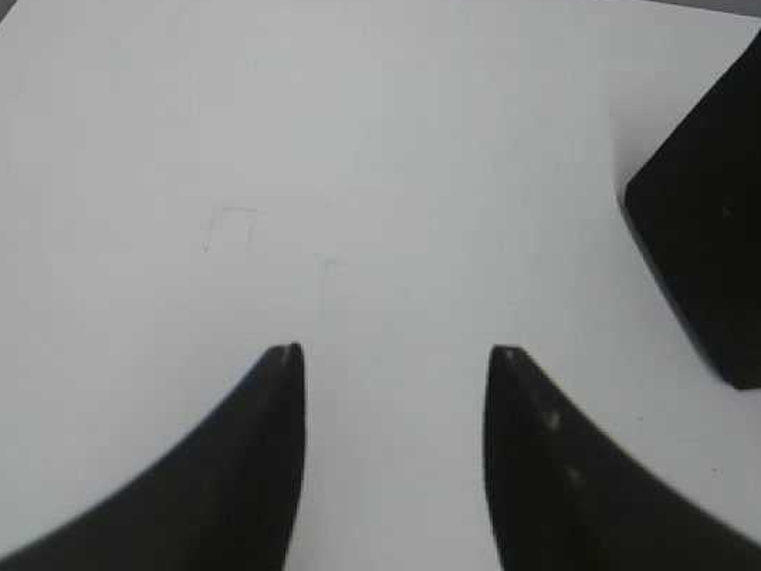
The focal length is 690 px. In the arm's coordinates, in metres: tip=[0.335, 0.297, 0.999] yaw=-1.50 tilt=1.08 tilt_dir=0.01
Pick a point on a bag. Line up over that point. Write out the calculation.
Bag: at (751, 216)
Where the gripper would land: below the picture
Offset right in the picture ≈ 0.216 m
Offset up in the picture ≈ 0.197 m
Picture right, in the arm's axes = (cos(yaw), sin(yaw)) = (cos(-1.50), sin(-1.50)) = (0.071, -0.997)
Picture up, in the arm's axes = (-sin(yaw), cos(yaw)) = (0.997, 0.071)
Move = offset right * picture right + offset up * picture up = 0.216 * (0.071, -0.997) + 0.197 * (0.997, 0.071) = (0.212, -0.201) m
New position = tip + move = (0.335, 0.297) + (0.212, -0.201) = (0.547, 0.096) m
Length of the move = sqrt(0.212^2 + (-0.201)^2) = 0.292 m
Lined up to begin with (within 0.02 m)? 0.292 >= 0.02, so no
